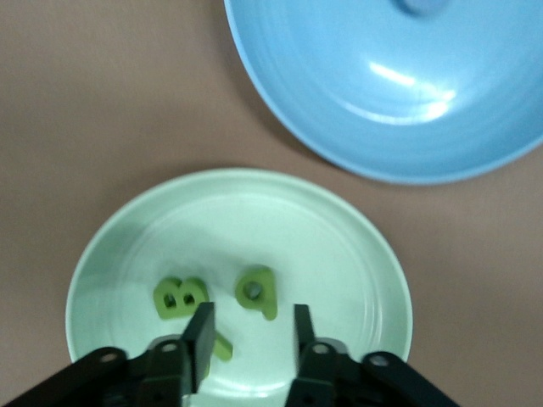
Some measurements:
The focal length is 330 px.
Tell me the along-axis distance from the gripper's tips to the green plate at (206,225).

Approx. 28 millimetres

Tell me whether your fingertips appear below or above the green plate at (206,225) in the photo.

Below

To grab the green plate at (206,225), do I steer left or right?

Left

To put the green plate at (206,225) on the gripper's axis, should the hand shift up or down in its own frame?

Up

